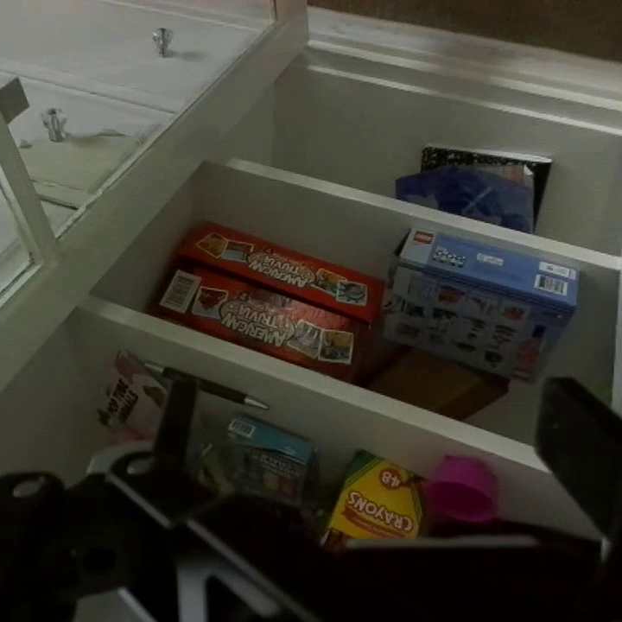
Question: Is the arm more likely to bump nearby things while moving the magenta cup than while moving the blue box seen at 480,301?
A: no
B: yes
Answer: A: no

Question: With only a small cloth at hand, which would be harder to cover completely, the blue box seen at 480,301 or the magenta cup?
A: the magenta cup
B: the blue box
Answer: B: the blue box

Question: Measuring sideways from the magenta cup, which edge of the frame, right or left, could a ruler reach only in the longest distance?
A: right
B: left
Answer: B: left

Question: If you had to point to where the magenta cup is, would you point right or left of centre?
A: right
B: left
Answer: A: right

